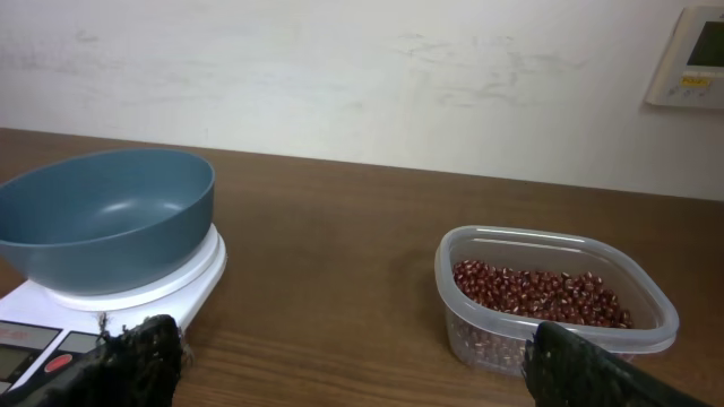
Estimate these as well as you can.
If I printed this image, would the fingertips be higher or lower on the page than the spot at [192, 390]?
The fingertips are higher in the image.

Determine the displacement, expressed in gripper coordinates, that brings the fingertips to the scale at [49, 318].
It's 9.5 inches to the left, 5.0 inches down and 5.7 inches forward.

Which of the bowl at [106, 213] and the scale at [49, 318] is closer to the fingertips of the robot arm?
It's the scale.

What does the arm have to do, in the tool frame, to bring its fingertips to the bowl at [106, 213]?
The TCP reaches the bowl at [106, 213] after a tool-frame translation of 10.0 inches to the left, 3.5 inches down and 10.0 inches forward.

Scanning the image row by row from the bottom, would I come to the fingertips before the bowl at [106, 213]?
Yes.

